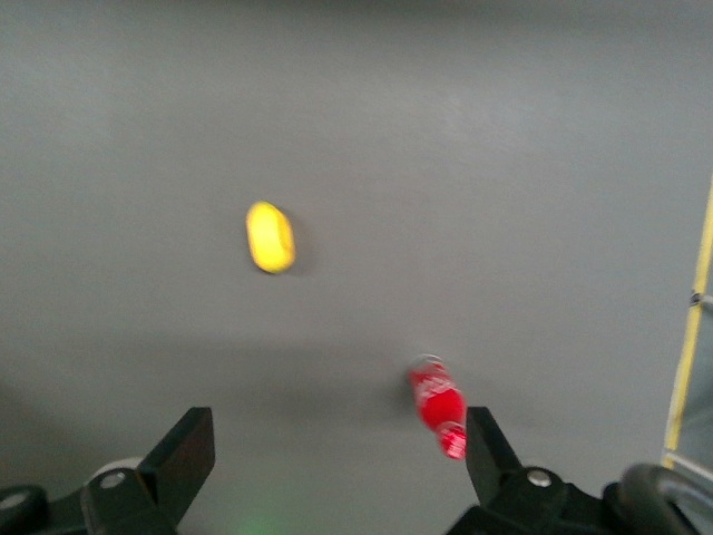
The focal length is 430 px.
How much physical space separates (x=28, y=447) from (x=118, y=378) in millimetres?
165

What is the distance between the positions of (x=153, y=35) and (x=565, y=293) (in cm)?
62.3

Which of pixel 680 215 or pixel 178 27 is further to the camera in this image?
pixel 680 215

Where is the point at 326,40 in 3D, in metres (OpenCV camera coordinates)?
(-0.043, -0.282, 0.529)

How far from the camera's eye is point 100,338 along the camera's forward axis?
1.877ft

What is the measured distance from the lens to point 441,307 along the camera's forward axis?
57.3cm

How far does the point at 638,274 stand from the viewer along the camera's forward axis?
0.57 m

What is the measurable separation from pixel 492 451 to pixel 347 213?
1.531ft

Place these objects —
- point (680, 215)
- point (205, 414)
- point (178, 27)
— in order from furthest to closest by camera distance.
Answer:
point (680, 215) → point (178, 27) → point (205, 414)

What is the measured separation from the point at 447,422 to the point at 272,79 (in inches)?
17.65

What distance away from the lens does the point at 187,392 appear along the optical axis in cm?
58.3

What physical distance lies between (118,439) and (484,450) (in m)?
0.63

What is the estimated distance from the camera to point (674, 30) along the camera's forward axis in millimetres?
535

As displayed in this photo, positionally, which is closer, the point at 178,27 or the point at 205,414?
the point at 205,414

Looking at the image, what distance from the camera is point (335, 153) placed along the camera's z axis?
54.6 cm

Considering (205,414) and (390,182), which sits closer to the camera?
(205,414)

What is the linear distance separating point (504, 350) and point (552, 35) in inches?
16.13

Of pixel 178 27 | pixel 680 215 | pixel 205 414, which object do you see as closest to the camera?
pixel 205 414

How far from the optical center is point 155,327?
1.874ft

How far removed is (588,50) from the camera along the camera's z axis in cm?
53.5

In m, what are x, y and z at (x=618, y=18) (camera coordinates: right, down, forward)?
(0.321, -0.312, 0.531)

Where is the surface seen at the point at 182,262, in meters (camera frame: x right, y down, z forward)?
(-0.235, -0.007, 0.561)

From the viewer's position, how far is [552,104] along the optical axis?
21.37 inches
